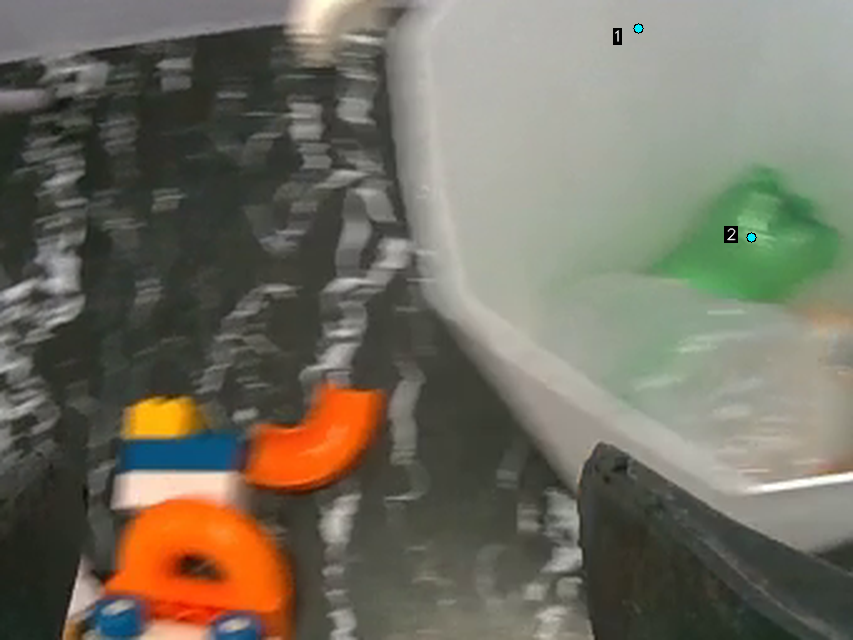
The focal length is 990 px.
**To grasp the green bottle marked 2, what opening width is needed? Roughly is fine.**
About 56 millimetres

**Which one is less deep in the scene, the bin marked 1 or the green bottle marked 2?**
The bin

